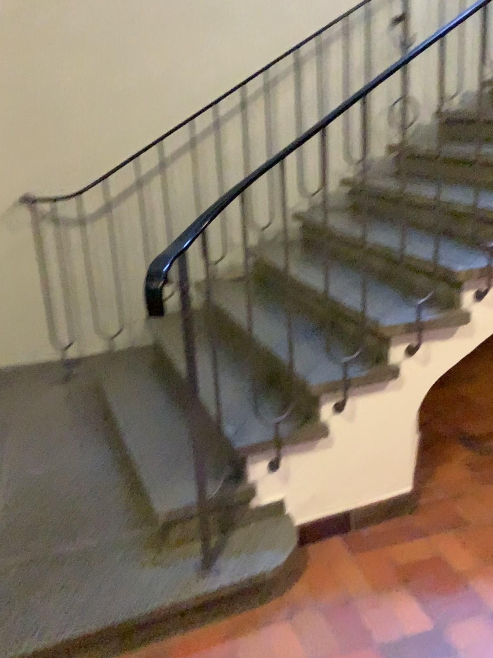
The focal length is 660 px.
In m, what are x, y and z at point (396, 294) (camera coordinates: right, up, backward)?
(0.57, 0.13, -2.47)

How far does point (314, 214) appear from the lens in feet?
12.6

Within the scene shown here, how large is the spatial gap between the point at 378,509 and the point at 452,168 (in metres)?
1.70

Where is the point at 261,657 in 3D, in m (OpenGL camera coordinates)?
(0.05, -0.98, -2.01)

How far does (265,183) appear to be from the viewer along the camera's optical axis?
3899mm

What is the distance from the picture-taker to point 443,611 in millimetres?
2135

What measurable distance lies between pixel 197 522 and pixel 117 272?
2021 mm

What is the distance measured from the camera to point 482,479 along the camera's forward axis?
2.83 metres

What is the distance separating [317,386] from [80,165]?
6.73ft

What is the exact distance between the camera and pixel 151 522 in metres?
2.36

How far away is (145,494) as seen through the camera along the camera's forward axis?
2398 millimetres

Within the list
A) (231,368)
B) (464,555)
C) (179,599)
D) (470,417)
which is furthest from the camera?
(470,417)

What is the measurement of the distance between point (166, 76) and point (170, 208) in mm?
729

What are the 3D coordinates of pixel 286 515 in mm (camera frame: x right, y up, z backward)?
(144, -669, -2378)

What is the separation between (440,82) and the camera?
4022 mm

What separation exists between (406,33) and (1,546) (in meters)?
3.47

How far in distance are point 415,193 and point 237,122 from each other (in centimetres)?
116

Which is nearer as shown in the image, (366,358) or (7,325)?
(366,358)

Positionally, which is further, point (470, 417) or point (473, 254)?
point (470, 417)

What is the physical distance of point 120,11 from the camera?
3412 millimetres

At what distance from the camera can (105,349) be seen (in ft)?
12.9

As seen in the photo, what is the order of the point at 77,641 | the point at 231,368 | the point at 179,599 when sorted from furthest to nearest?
1. the point at 231,368
2. the point at 179,599
3. the point at 77,641

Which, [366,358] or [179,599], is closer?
[179,599]
